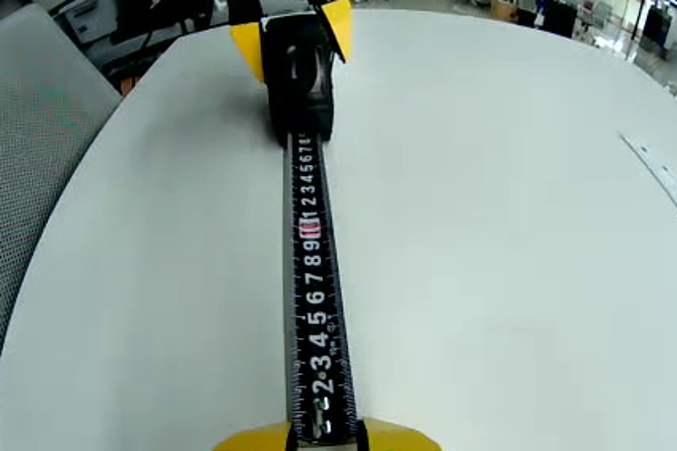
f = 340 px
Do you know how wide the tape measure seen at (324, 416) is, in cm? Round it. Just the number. 2
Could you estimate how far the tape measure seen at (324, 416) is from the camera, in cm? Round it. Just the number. 11
